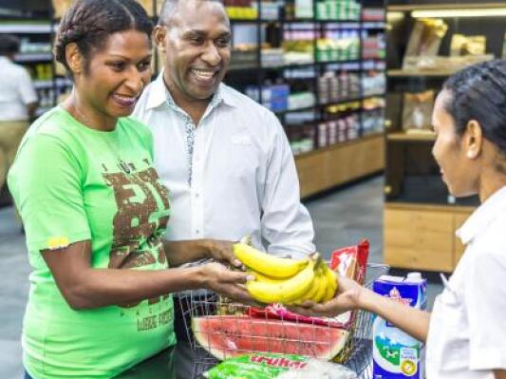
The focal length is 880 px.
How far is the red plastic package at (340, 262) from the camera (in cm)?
201.2
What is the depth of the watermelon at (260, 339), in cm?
202.1
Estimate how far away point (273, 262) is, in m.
1.88
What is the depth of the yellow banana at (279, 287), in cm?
180.8
